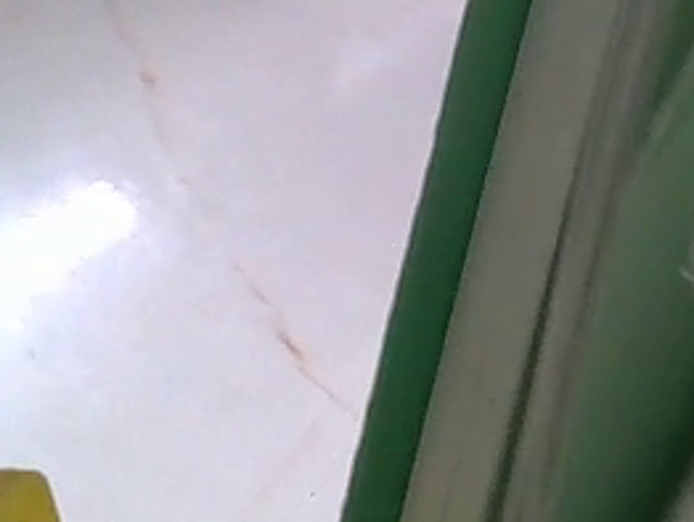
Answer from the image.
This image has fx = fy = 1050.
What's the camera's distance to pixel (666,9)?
60 millimeters.
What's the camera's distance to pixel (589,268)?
65 millimeters.
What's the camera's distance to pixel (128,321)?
214 millimeters.
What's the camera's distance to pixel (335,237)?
249 millimeters.
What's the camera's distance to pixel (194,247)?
221 millimeters.
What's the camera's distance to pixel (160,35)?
202 millimeters.
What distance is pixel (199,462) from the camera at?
236 millimeters.
